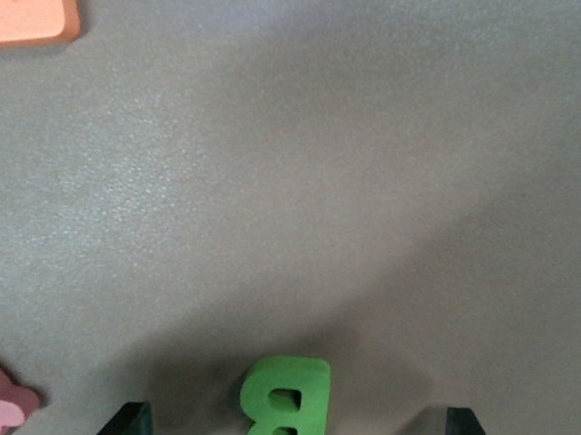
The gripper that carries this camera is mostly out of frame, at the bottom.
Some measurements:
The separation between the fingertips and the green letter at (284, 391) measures 0.026 metres.
